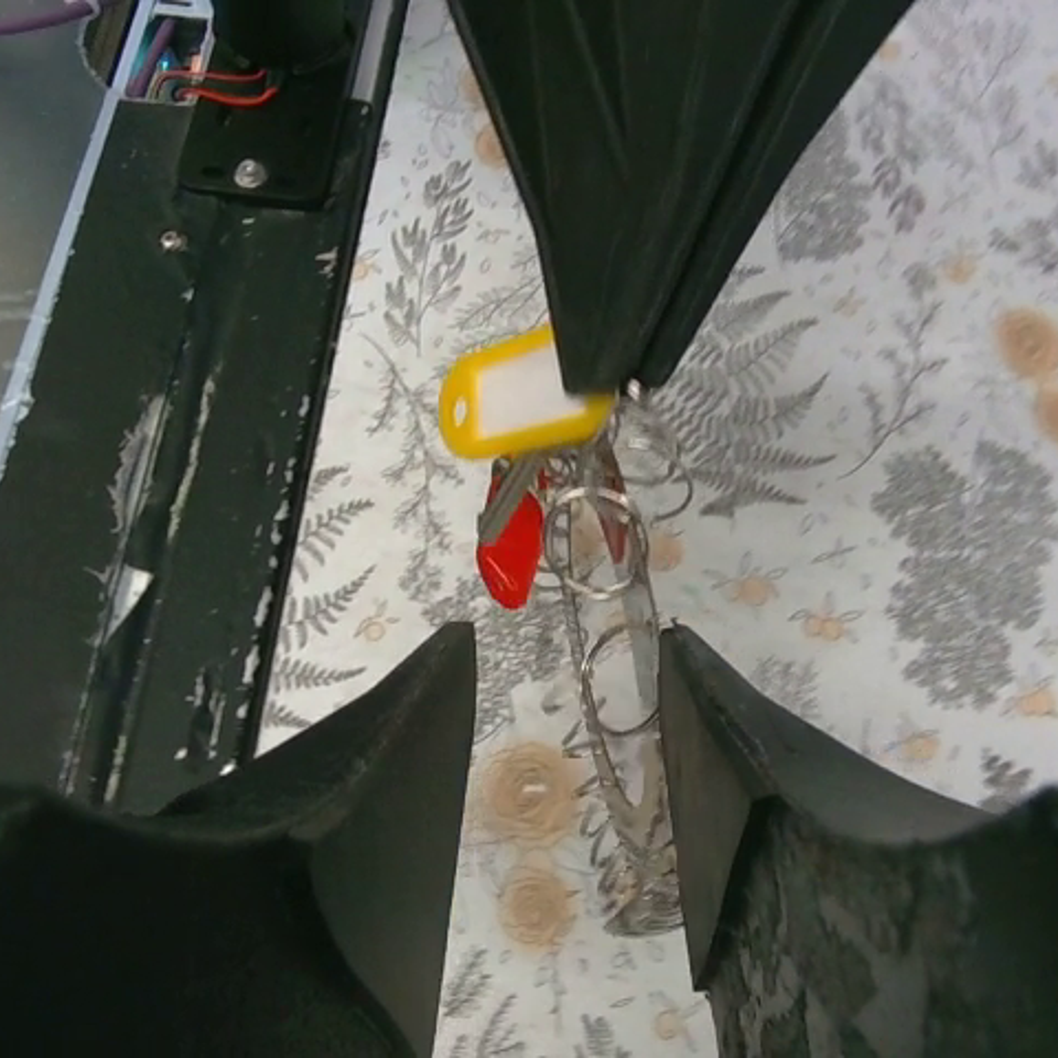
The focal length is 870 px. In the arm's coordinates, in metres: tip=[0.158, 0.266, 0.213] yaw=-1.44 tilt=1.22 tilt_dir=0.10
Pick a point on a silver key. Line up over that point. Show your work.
Silver key: pixel (521, 479)
Going straight down, the gripper lands at: (528, 762)
Gap right in the image: about -0.008 m
Gap up in the image: about 0.037 m
Image right, in the arm's axes = (cos(yaw), sin(yaw)) = (cos(-1.44), sin(-1.44)) = (0.130, -0.991)
Image up, in the arm's axes = (-sin(yaw), cos(yaw)) = (0.991, 0.130)
Move = gap right * image right + gap up * image up = -0.008 * (0.130, -0.991) + 0.037 * (0.991, 0.130) = (0.036, 0.013) m
Target = tip + move = (0.158, 0.266) + (0.036, 0.013) = (0.194, 0.279) m
Length of the move = sqrt(0.036^2 + 0.013^2) = 0.038 m
Lined up before the move (within 0.02 m)? 0.038 >= 0.02, so no
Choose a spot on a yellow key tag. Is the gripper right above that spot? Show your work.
Yellow key tag: pixel (505, 406)
Going straight down, the gripper lands at: (528, 762)
Gap right in the image: about -0.012 m
Gap up in the image: about 0.047 m
Image right, in the arm's axes = (cos(yaw), sin(yaw)) = (cos(-1.44), sin(-1.44)) = (0.130, -0.991)
Image up, in the arm's axes = (-sin(yaw), cos(yaw)) = (0.991, 0.130)
Move = gap right * image right + gap up * image up = -0.012 * (0.130, -0.991) + 0.047 * (0.991, 0.130) = (0.045, 0.018) m
Target = tip + move = (0.158, 0.266) + (0.045, 0.018) = (0.203, 0.284) m
Length of the move = sqrt(0.045^2 + 0.018^2) = 0.048 m
Lined up (within 0.02 m)? 0.048 >= 0.02, so no
